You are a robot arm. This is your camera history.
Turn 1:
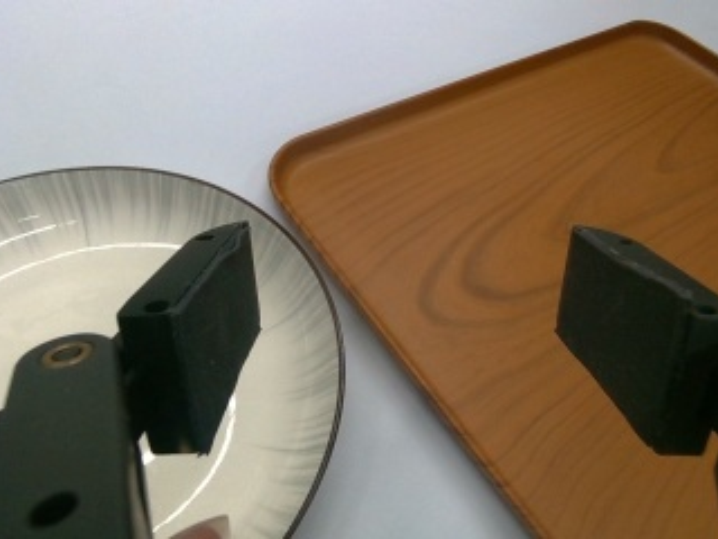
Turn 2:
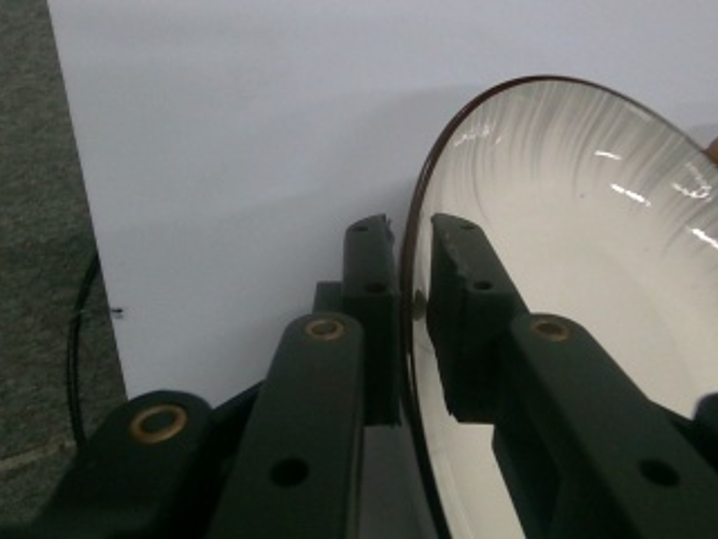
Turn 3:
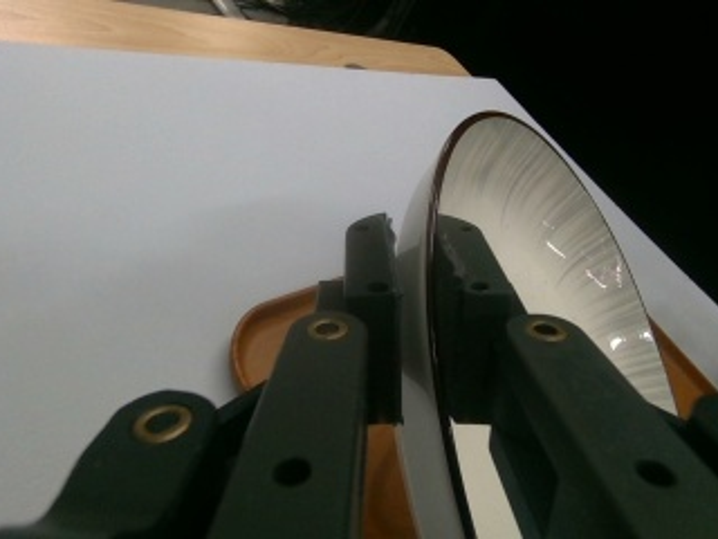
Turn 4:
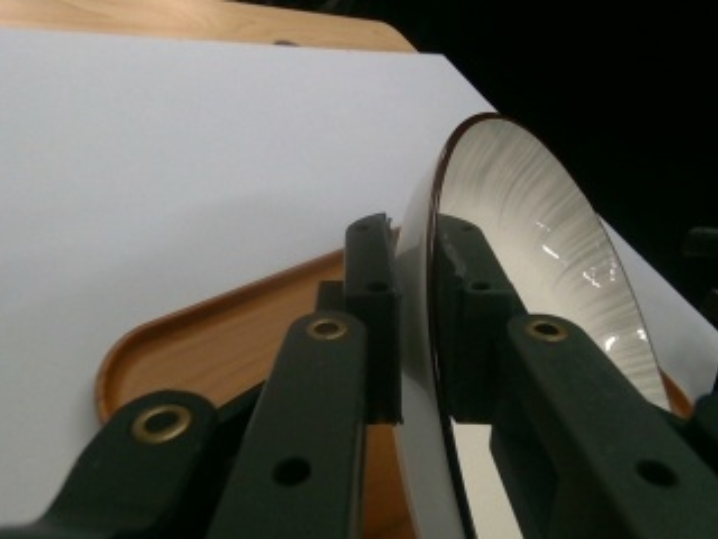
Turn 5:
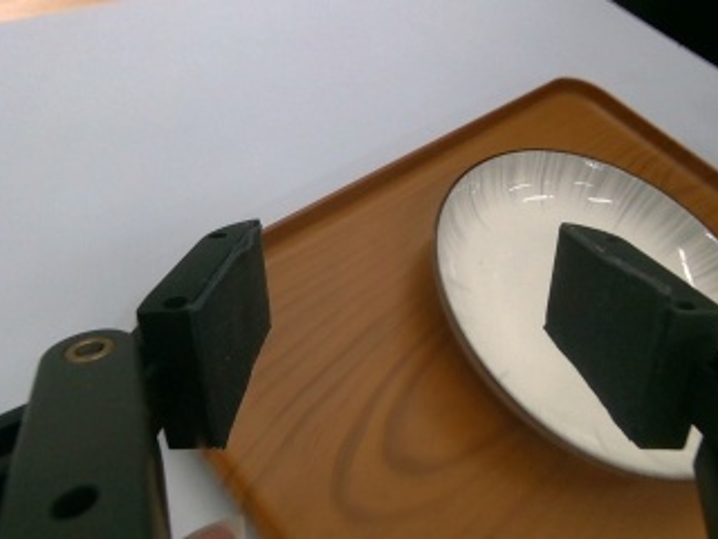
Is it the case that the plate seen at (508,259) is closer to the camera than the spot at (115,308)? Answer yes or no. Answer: no
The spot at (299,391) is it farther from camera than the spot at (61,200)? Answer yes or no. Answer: no
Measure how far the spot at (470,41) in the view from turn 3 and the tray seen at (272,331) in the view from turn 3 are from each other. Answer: 132.7 centimetres
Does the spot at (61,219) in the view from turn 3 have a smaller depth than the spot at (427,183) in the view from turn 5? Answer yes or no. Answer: yes
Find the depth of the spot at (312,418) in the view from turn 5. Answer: 19.9 centimetres
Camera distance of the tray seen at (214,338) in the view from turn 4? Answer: 24.0 centimetres
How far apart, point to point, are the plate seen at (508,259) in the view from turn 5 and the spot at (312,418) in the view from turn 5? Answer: 13.5 centimetres
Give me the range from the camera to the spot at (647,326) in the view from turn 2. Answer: 16.5 centimetres
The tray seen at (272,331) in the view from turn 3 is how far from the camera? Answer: 25.7 centimetres
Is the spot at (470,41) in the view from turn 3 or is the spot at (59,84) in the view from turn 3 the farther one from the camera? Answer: the spot at (470,41) in the view from turn 3
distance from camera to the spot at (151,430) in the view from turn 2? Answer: 6.1 centimetres
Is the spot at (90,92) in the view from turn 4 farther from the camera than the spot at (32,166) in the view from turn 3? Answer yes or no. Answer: yes
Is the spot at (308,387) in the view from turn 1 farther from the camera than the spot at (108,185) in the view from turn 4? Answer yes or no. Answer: no
